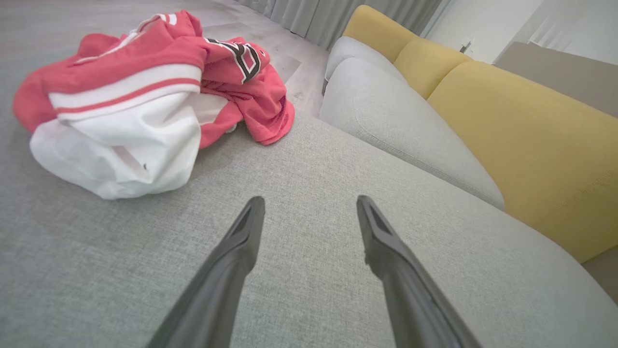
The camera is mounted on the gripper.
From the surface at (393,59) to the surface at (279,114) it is 2669 mm.
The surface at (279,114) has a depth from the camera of 297 mm.
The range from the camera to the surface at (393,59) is 2470 mm.
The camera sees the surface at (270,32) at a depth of 2543 mm.
